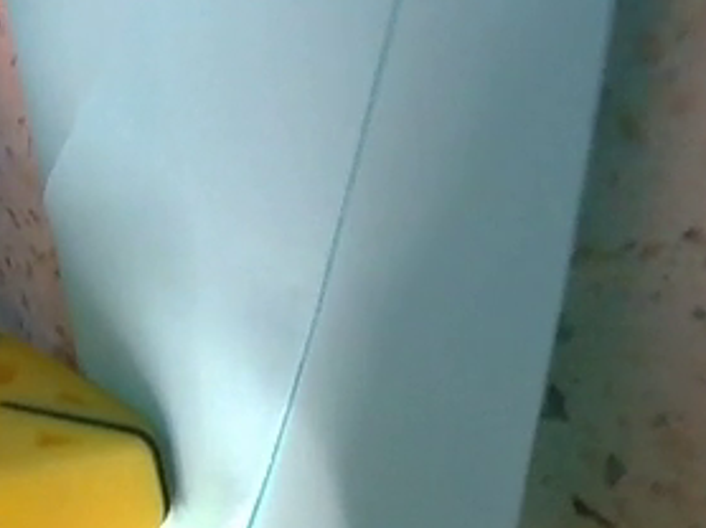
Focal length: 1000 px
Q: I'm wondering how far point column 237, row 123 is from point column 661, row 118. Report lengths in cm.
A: 4.6
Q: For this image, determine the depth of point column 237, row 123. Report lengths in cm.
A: 10.5
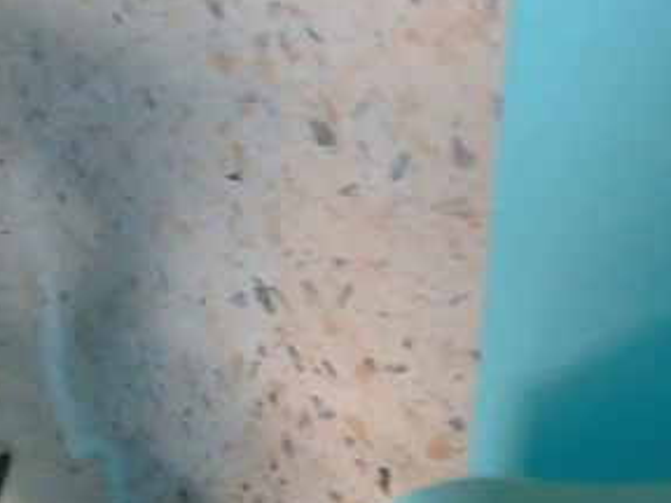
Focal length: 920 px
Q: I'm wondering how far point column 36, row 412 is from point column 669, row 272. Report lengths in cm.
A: 16.5
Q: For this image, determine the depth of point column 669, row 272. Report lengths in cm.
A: 7.5
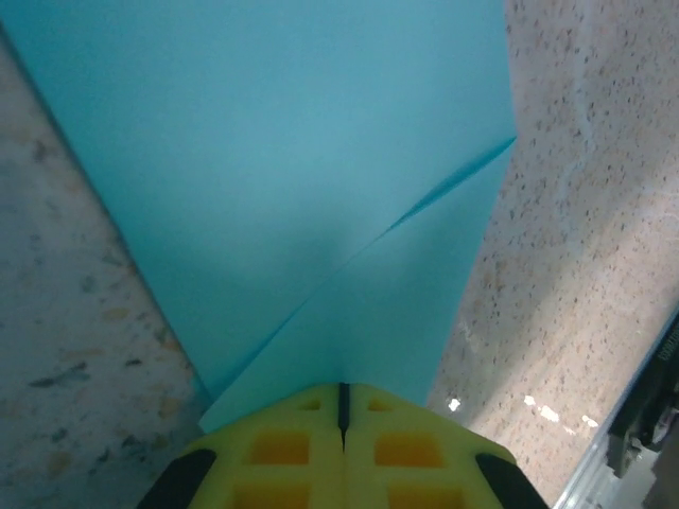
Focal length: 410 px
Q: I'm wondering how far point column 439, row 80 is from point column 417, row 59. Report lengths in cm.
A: 0.8
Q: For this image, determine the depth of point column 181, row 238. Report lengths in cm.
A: 6.3
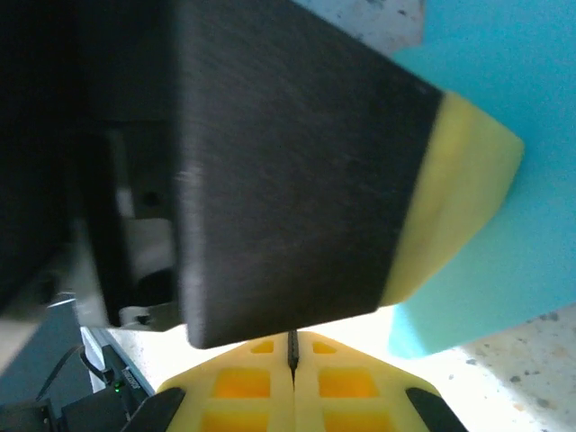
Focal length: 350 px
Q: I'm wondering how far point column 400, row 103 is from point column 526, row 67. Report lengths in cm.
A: 4.7
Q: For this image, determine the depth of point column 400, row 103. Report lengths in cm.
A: 4.2
